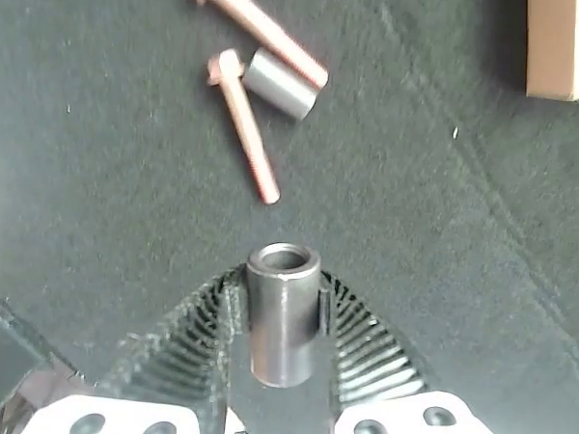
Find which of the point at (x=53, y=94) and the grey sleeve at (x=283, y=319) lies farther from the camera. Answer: It's the point at (x=53, y=94).
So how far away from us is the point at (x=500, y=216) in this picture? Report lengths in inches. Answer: Roughly 9.7 inches from the viewpoint.
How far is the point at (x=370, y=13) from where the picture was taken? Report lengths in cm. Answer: Approximately 21.2 centimetres.
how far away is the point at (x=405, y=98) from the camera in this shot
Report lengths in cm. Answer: Depth: 22.5 centimetres.
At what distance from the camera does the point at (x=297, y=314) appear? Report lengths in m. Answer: The depth is 0.120 metres.
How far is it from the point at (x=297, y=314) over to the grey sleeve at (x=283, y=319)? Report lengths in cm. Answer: Approximately 0.4 centimetres.
